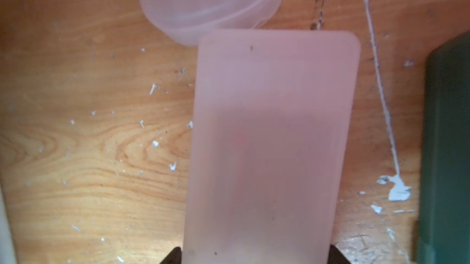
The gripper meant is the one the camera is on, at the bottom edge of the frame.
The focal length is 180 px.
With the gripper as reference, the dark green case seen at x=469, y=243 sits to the right.
